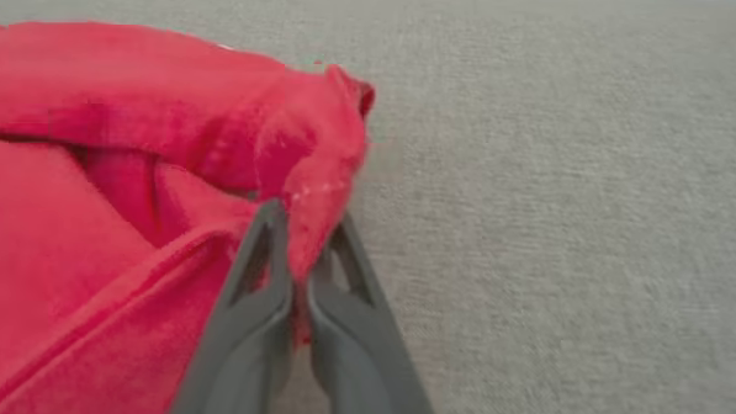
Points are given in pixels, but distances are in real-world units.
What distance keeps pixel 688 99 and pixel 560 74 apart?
47mm

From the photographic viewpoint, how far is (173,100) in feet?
0.528

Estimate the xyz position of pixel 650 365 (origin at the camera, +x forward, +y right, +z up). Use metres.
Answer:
(0.155, 0.068, -0.038)

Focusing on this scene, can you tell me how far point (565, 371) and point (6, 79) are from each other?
172 mm

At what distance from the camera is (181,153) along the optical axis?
162 millimetres

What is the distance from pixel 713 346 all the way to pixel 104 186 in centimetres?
16.4

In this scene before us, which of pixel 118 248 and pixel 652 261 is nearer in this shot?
pixel 118 248

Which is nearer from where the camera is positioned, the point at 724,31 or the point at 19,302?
the point at 19,302

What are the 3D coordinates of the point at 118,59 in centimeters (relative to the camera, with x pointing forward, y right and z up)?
(18.4, -7.9, 4.7)

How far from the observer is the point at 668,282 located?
0.566 feet

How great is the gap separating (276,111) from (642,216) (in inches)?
4.52

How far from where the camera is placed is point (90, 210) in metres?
0.147

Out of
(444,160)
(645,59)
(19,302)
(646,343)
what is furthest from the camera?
(645,59)

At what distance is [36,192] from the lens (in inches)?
5.89

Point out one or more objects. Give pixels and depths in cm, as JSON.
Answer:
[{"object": "desk", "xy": [707, 203], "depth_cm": 19.5}]

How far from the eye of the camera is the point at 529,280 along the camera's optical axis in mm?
170

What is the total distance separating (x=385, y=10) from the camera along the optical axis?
28.7cm

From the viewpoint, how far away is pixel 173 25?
26.8 cm
